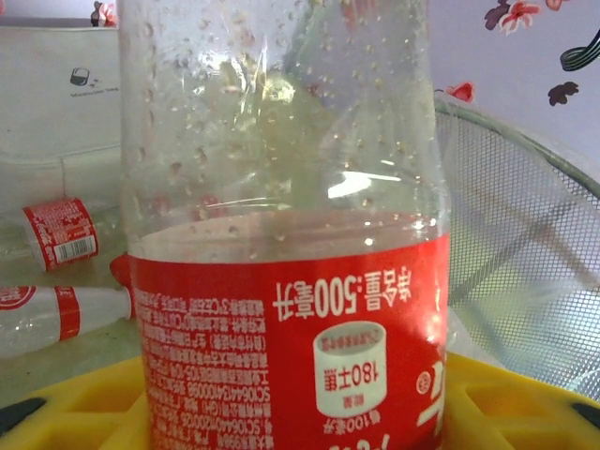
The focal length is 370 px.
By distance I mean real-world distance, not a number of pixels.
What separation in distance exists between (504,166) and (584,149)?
1.396 feet

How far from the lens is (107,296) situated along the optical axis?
329 millimetres

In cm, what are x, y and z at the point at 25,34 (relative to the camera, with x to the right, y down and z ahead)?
(-32.4, -22.5, 43.2)

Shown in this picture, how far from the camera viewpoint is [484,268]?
319 millimetres

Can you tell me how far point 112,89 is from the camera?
16.89 inches

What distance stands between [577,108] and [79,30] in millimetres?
742

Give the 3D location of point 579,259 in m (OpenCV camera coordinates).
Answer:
(0.207, 0.026, 0.270)

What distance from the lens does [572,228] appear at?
0.904 feet

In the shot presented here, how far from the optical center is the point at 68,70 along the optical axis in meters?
0.42

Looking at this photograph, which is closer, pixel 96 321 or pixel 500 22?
pixel 96 321

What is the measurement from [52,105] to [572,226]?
489 mm

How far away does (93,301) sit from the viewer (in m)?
0.32

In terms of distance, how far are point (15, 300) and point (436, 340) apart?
1.087ft

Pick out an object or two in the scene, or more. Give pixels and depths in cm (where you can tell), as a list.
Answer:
- white box (57,94): 39.0 cm
- clear plastic bottle (282,282)

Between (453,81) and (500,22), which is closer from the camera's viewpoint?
(500,22)

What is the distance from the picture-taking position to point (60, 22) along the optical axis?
48.4cm

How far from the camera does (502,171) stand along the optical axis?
30.0cm

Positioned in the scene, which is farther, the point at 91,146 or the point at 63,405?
the point at 91,146
